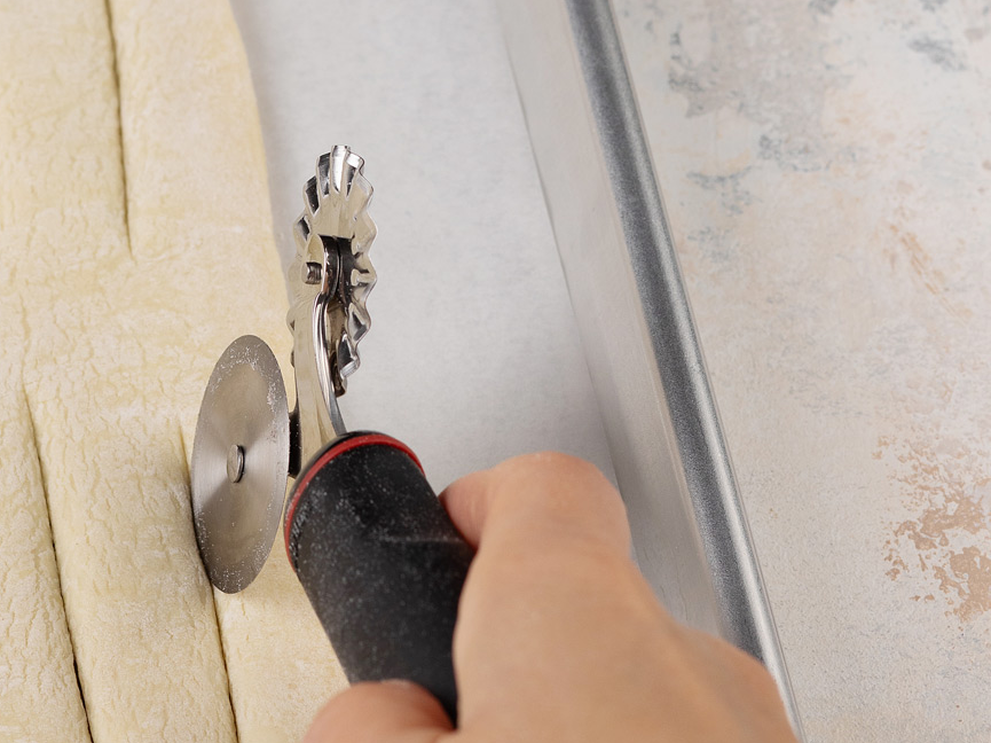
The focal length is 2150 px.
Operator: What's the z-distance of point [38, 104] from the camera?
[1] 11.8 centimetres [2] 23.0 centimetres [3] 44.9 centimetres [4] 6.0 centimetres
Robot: [3]
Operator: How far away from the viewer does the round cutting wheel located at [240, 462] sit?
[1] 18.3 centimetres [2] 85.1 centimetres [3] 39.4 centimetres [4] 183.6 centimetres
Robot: [3]
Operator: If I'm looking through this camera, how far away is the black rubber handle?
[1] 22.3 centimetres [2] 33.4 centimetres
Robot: [2]
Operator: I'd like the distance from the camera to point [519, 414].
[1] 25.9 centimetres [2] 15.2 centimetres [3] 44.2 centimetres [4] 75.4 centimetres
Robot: [3]
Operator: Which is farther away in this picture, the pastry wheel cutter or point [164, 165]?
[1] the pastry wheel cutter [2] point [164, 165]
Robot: [2]
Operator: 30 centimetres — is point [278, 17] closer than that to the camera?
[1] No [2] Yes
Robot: [1]
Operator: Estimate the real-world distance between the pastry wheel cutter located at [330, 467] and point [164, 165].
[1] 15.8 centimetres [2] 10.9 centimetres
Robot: [2]
